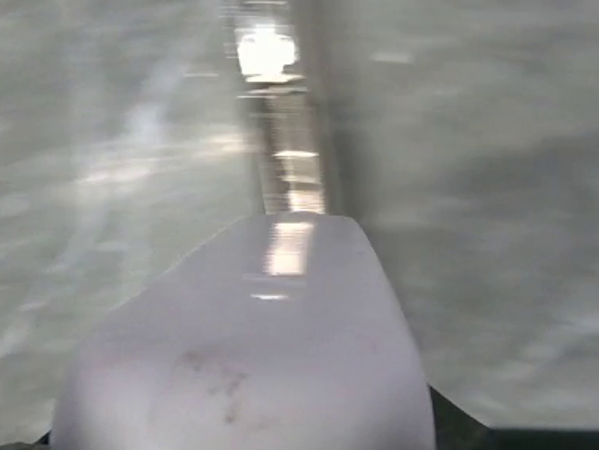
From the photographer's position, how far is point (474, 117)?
22.6 centimetres

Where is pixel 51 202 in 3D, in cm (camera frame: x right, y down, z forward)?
(-11.0, -1.0, 27.7)

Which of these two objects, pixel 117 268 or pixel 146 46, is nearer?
pixel 146 46

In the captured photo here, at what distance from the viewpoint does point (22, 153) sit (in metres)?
0.276

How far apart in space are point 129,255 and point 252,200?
0.204 ft

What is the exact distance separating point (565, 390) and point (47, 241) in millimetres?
228

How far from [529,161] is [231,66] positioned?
119mm

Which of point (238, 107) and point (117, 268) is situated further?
point (117, 268)

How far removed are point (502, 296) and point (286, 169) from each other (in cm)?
9.7

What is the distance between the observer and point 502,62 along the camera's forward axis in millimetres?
220

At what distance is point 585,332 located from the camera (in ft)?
0.748

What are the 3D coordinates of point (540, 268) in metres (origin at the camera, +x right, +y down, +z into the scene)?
(0.090, 0.016, 0.228)

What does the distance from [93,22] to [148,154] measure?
0.190ft

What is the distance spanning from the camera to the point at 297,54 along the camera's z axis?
0.239 m

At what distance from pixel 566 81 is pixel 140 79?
0.164 m

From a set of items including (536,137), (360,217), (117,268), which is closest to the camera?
(536,137)

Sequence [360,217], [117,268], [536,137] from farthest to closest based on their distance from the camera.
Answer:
[117,268]
[360,217]
[536,137]

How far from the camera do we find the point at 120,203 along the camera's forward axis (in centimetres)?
26.8

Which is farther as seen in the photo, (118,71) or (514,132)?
(118,71)

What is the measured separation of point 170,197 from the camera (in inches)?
10.31

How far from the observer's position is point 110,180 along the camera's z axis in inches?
10.54

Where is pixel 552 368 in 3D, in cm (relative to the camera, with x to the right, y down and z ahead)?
(9.7, 5.5, 23.3)

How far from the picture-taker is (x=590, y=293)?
225mm
